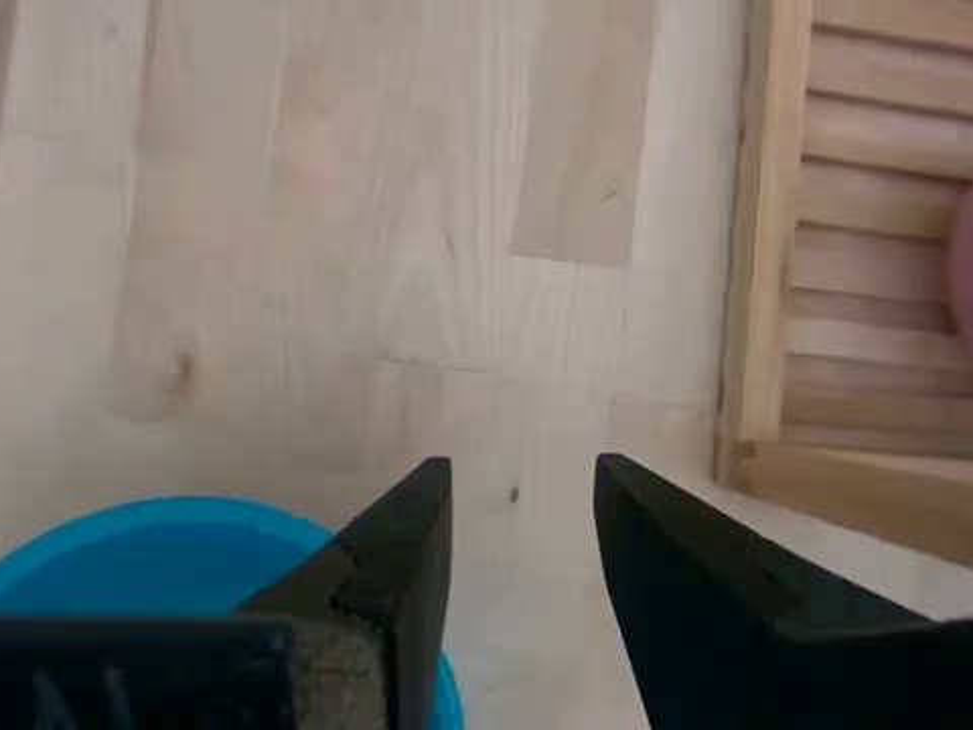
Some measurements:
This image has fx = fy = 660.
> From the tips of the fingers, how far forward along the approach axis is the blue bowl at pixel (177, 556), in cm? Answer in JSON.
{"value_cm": 7.5}
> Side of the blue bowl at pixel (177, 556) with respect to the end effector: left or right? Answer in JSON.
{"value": "left"}
